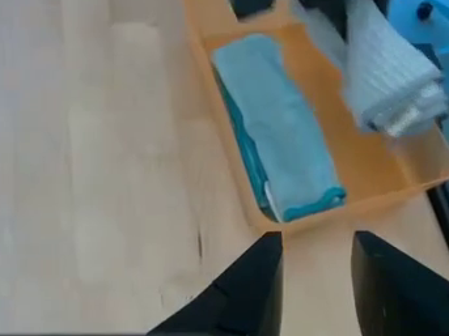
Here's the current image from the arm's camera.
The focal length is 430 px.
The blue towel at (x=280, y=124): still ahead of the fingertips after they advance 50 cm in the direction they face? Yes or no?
No
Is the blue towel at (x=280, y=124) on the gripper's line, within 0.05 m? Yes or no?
Yes
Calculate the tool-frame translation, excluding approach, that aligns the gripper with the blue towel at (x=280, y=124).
Left: 0.6 cm, down: 2.9 cm
